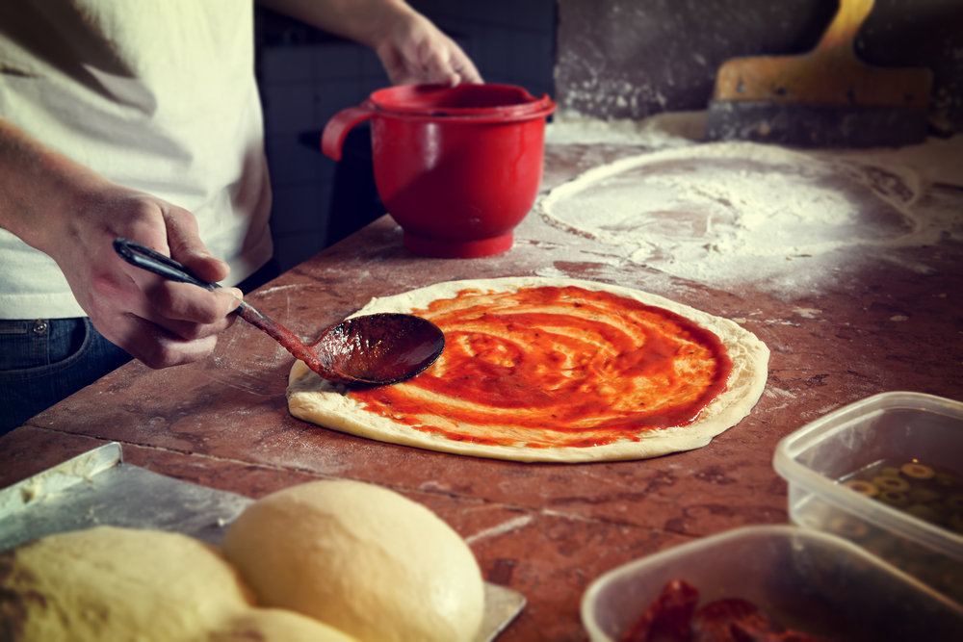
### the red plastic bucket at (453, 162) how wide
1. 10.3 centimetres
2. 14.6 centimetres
2

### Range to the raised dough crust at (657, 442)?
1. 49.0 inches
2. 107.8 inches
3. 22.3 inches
3

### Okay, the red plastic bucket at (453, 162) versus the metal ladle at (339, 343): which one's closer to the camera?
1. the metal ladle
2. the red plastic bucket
1

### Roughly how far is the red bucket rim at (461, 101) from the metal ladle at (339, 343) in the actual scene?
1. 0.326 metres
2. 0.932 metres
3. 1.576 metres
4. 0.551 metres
1

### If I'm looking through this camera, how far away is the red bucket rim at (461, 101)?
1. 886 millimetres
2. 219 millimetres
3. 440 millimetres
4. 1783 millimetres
1

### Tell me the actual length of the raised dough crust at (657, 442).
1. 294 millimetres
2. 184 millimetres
1

